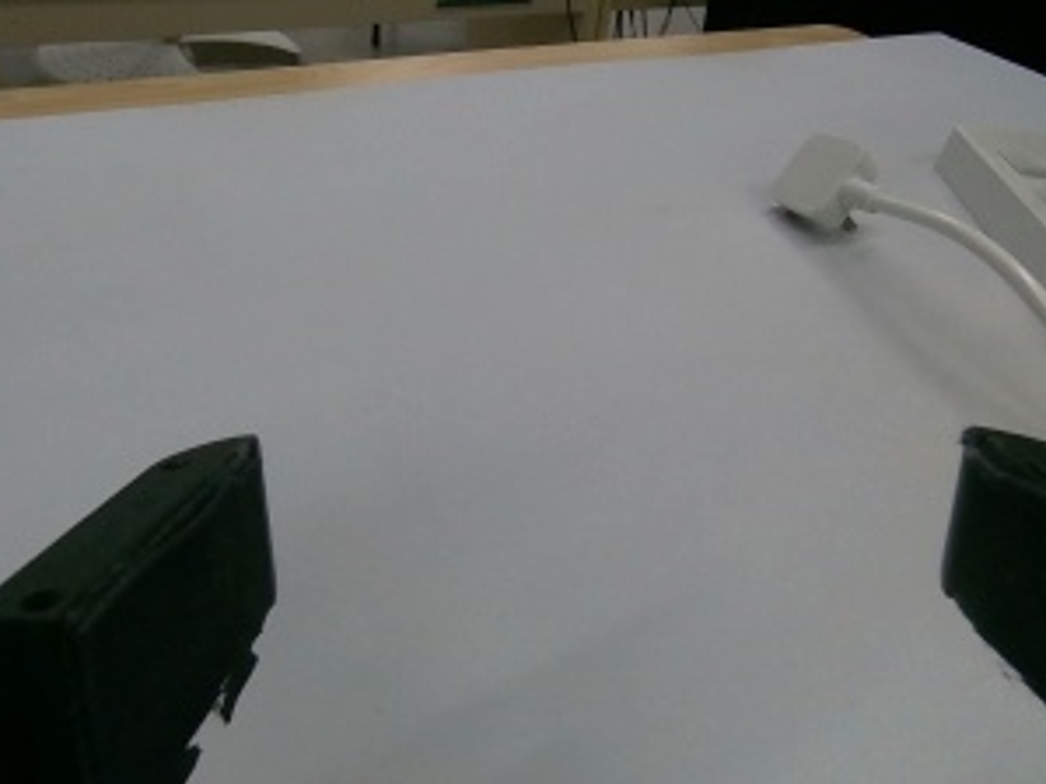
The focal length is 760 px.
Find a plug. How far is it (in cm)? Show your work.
Pixel: (830, 162)
Endpoints: (802, 219), (844, 142)
Size in pixels = √((844 − 802)² + (219 − 142)²) = 88 px
Real size ≈ 3.9 cm
Distance = focal length × real size / size in pixels = 760 × 3.9 / 88 = 33.7 cm
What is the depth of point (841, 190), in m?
0.33
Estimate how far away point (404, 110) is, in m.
0.40
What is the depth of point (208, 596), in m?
0.08
